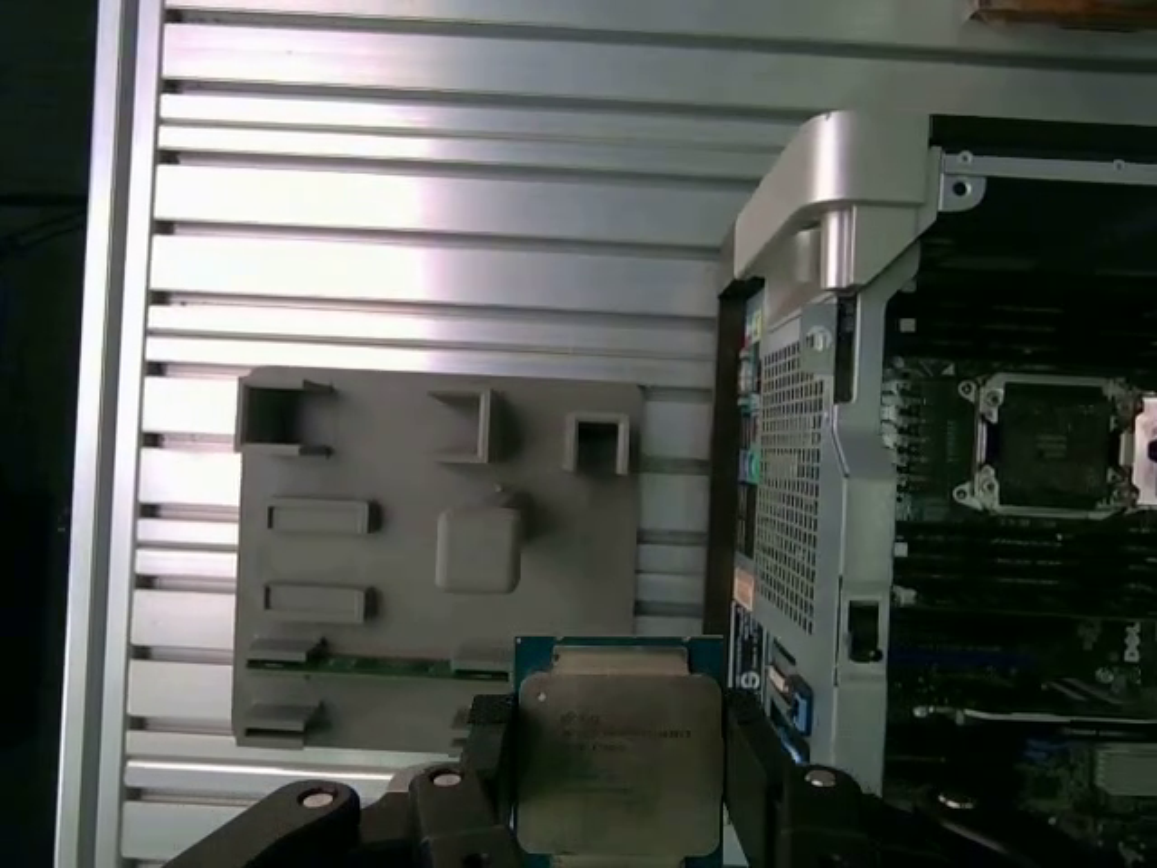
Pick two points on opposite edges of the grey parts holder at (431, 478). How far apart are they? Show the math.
Physical span ≈ 21.6 cm
Edges: (239, 555), (633, 570)
Span in the image = √((633 - 239)² + (570 - 555)²) = 394 px
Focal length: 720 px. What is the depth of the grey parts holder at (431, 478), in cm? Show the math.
Depth = focal length · physical span / span in the image = 720 · 21.6 / 394 = 39.5 cm
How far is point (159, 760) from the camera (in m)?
0.400
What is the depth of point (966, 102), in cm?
40.1
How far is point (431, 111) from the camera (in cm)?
40.1
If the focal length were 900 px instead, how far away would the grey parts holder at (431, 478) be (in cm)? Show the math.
Depth = focal length · physical span / span in the image = 900 · 21.6 / 394 = 49.3 cm
